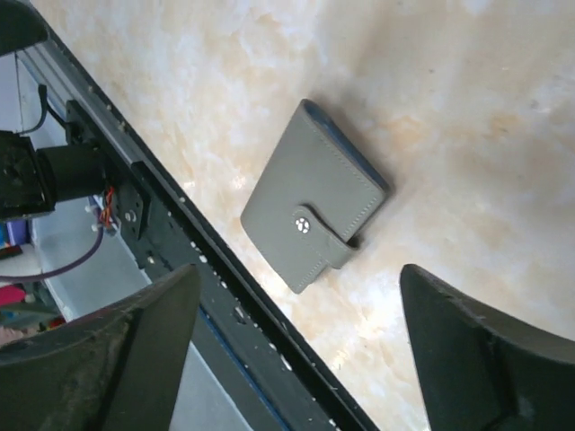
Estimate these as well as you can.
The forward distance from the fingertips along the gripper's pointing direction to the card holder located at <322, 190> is 3 in.
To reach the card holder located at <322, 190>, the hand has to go right.
